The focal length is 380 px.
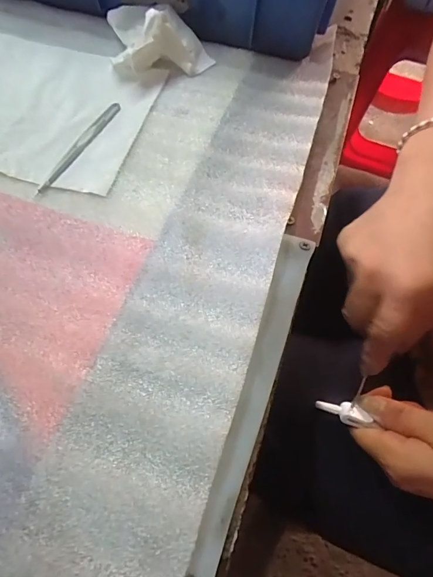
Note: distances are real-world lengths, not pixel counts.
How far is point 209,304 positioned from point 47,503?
123 mm

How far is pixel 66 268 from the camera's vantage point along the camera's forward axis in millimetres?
237

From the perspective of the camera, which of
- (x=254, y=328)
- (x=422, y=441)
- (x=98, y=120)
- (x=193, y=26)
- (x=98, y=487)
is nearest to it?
(x=98, y=487)

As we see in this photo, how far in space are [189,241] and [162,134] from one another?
0.110 metres

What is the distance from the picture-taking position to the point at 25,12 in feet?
1.246

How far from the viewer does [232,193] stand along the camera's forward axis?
0.879ft

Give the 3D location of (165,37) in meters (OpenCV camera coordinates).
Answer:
(-0.042, -0.208, 0.317)

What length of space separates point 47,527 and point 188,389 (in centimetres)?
8.5

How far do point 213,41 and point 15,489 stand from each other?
0.383 m

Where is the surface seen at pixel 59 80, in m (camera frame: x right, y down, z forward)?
(-0.135, -0.178, 0.328)

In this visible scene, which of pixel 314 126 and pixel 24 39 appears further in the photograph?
pixel 24 39

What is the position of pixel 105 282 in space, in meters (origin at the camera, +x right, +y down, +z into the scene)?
(-0.067, -0.004, 0.231)

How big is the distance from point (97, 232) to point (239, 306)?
0.357 ft

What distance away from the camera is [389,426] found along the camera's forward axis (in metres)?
0.272

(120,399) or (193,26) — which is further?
(193,26)

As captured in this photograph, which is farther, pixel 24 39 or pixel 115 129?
pixel 24 39

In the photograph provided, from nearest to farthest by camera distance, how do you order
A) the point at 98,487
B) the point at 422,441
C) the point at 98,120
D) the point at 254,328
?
1. the point at 98,487
2. the point at 254,328
3. the point at 422,441
4. the point at 98,120

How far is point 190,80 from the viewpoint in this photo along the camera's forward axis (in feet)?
1.098

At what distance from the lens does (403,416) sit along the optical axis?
0.265 metres

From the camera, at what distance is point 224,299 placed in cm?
22.1

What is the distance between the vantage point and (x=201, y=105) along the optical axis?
0.316 metres

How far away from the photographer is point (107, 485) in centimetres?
17.6

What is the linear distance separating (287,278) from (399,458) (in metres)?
0.146
